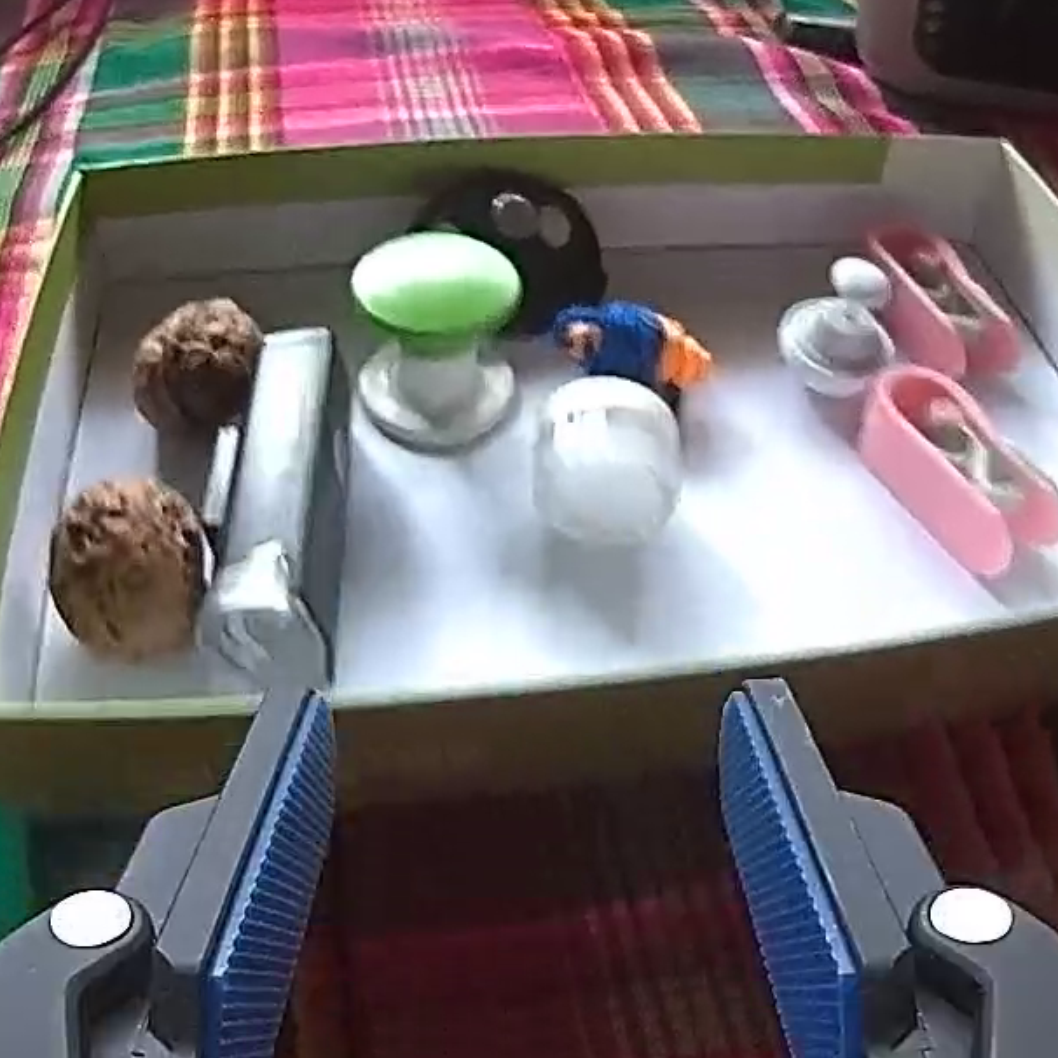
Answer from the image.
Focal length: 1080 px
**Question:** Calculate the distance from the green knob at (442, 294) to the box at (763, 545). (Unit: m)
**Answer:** Approximately 0.080 meters.

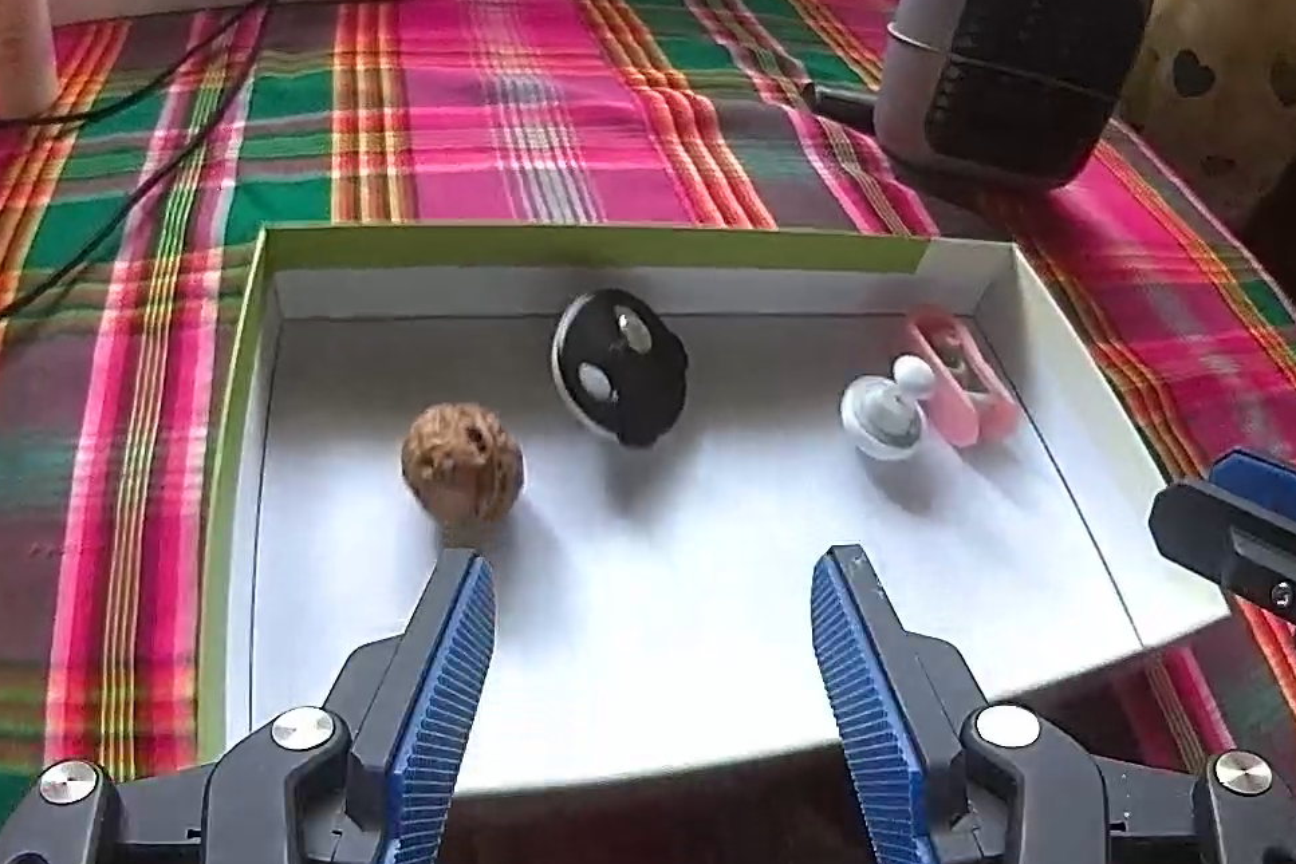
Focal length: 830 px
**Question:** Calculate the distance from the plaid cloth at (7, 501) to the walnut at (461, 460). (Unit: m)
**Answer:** Approximately 0.127 meters.

